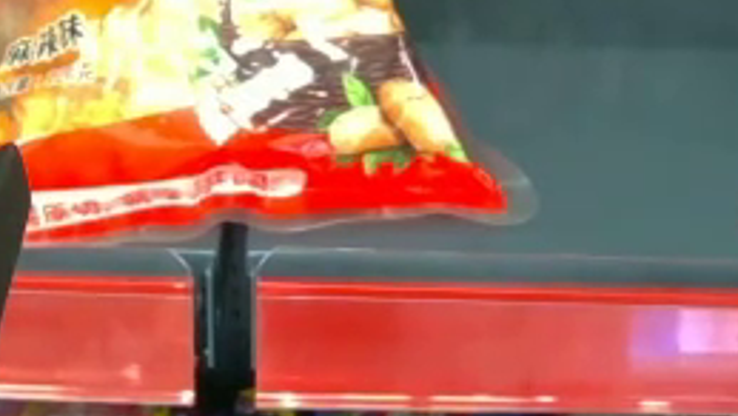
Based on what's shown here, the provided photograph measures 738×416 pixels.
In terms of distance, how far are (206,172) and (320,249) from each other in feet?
0.142

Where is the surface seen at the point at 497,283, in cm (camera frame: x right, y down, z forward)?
(4.1, 2.5, 30.6)

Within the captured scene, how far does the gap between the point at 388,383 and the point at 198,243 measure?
81mm

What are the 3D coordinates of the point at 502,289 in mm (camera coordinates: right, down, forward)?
(43, 27, 306)

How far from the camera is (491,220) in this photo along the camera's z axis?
31.9 cm

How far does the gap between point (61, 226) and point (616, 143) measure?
20.6 cm

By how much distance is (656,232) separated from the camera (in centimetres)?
32.3

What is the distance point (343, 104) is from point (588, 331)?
0.365 ft

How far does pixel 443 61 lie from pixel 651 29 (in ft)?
0.330

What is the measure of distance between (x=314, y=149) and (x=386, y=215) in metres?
0.034

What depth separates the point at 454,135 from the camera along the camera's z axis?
300 mm

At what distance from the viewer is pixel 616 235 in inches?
12.63

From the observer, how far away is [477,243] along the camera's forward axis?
309 mm

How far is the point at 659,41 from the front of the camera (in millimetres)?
418

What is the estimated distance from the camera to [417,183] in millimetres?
302

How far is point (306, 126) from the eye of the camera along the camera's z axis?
290 mm

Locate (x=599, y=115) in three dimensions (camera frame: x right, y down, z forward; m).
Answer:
(0.091, -0.036, 0.374)

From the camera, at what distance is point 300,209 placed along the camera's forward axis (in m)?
0.298
